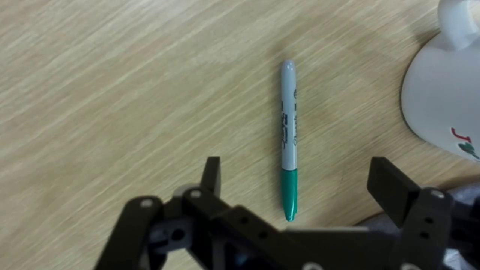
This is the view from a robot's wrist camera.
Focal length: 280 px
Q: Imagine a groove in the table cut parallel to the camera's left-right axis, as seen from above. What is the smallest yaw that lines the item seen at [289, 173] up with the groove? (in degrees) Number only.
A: 87
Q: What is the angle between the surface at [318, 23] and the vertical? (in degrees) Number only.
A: 90
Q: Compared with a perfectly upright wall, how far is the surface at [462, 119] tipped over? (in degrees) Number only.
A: 3
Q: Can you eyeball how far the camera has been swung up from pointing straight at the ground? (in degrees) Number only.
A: 19
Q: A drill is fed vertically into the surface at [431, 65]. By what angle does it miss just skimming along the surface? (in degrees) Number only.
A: 2
